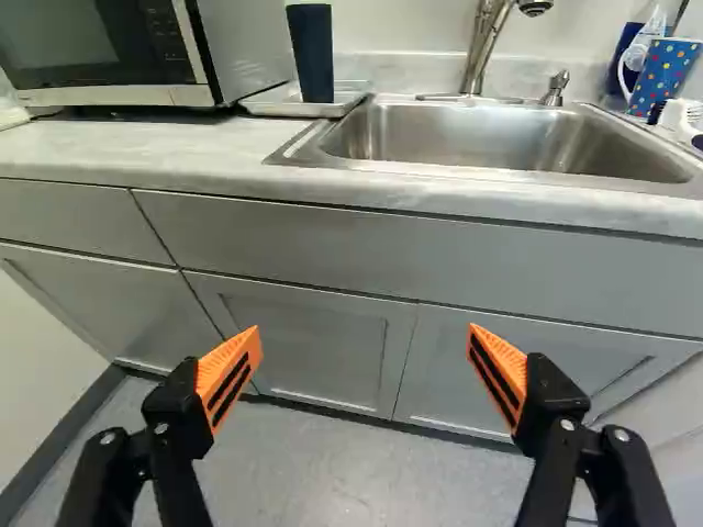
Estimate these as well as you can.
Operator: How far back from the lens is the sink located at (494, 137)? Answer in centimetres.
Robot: 65.2cm
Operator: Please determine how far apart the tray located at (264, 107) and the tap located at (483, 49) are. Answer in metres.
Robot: 0.489m
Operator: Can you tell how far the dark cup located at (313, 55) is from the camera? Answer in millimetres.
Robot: 514mm
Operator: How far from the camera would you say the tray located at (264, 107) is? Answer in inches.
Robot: 20.6in
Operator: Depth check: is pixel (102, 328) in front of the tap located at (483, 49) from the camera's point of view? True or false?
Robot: false
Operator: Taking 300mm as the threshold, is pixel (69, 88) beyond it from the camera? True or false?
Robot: true
